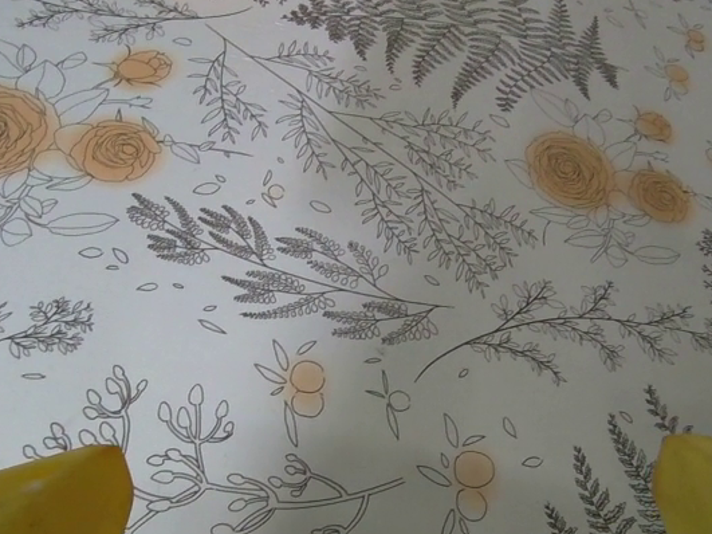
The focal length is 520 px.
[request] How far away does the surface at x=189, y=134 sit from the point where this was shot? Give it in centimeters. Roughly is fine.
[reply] 19 cm
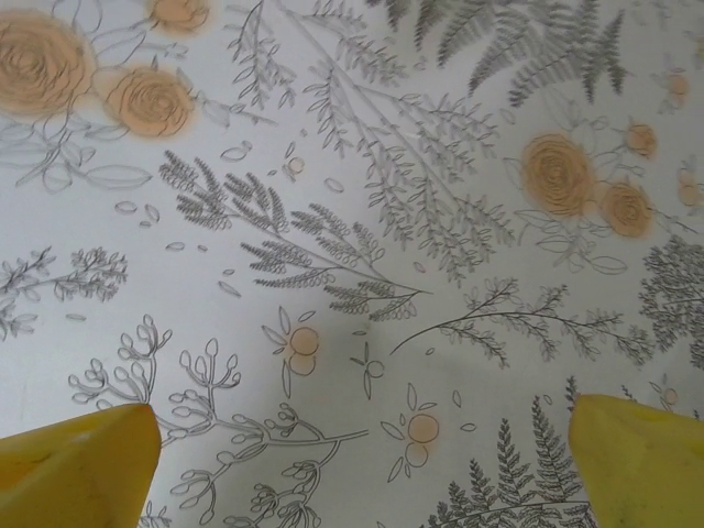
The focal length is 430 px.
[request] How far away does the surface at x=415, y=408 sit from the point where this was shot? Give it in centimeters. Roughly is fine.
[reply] 17 cm
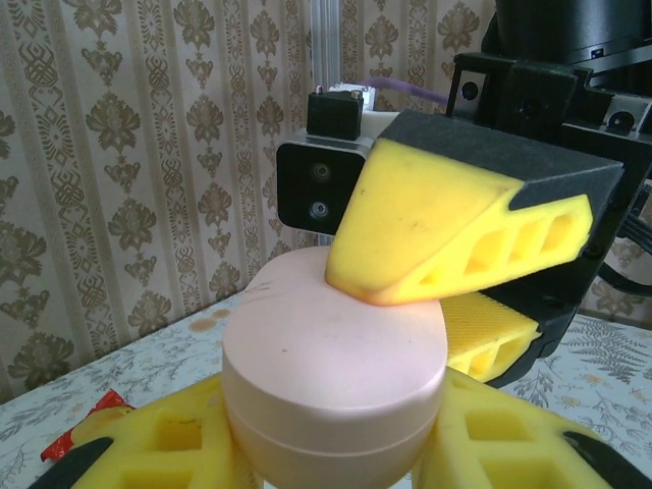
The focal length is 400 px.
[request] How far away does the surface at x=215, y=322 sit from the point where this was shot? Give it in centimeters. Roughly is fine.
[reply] 60 cm
